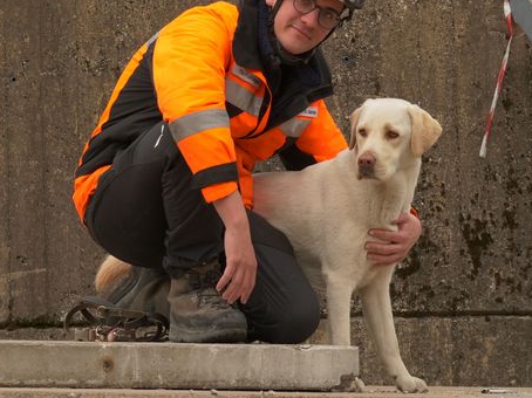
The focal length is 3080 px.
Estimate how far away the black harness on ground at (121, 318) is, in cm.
999.2
